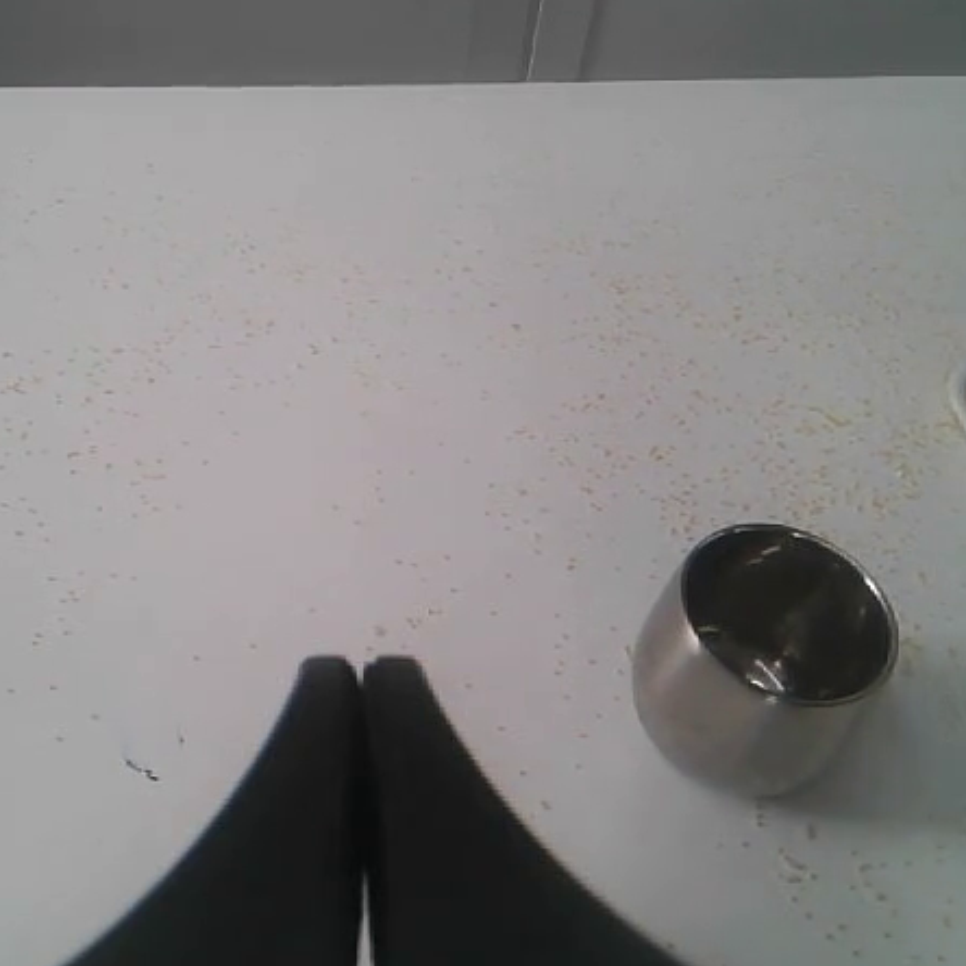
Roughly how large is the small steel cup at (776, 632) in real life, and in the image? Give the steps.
Actual span ≈ 9.1 cm
Edges: (681, 769), (835, 548)
Span in the image = √((835 - 681)² + (769 - 548)²) = 269 px
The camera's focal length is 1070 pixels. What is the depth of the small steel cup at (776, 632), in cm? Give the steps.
Distance from the camera = focal length · actual span / span in the image = 1070 · 9.1 / 269 = 36.2 cm
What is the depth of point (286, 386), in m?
0.499
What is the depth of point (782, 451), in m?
0.478
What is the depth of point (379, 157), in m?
0.623
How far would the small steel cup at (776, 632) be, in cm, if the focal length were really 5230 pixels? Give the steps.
Distance from the camera = focal length · actual span / span in the image = 5230 · 9.1 / 269 = 176.9 cm
